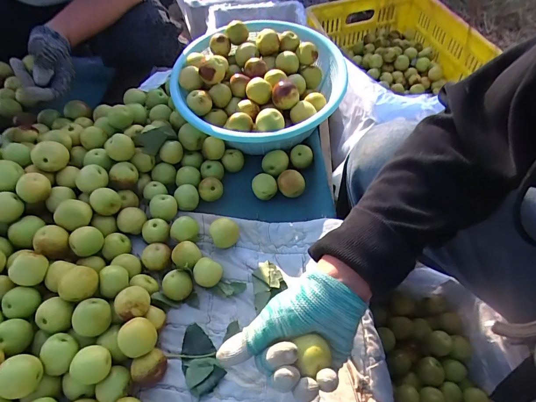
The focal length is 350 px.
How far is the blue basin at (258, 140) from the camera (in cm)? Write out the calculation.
Endpoints: (169, 86), (347, 86)
True span ≈ 28.5 cm
Span in the image = 347 - 169 = 178 px
Distance from the camera = focal length × true span / span in the image = 350 × 28.5 / 178 = 56.0 cm
